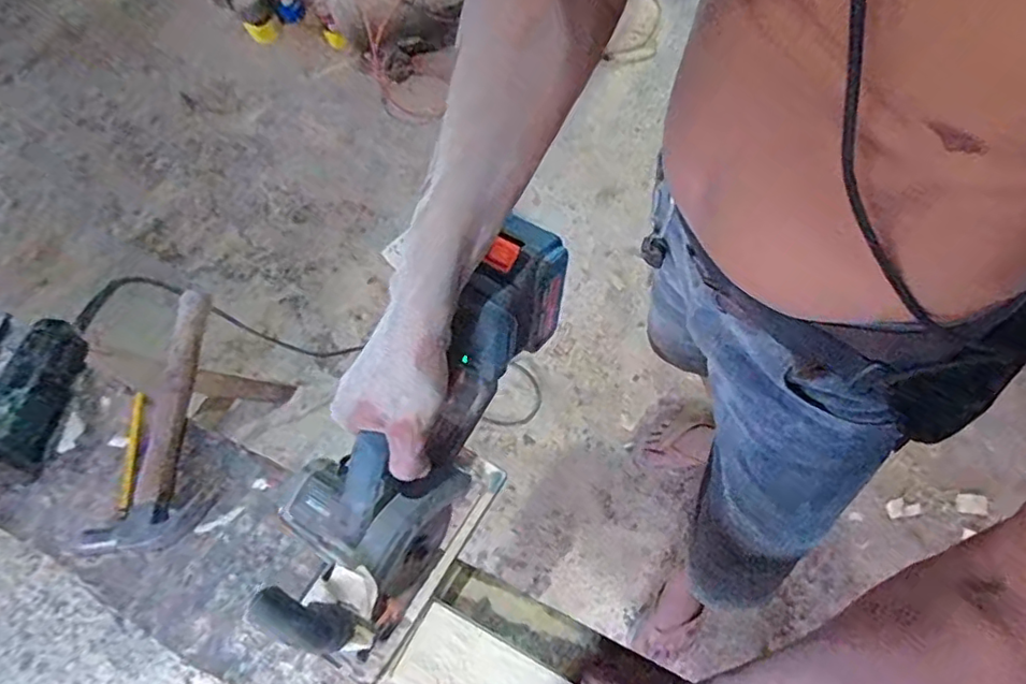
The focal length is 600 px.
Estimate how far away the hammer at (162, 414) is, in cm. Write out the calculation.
Opposite edges: (208, 294), (98, 554)
Actual size parallel to the image plane ≈ 34.0 cm
Size in pixels = √((208 − 98)² + (554 − 294)²) = 282 px
Distance = focal length × actual size / size in pixels = 600 × 34.0 / 282 = 72.3 cm
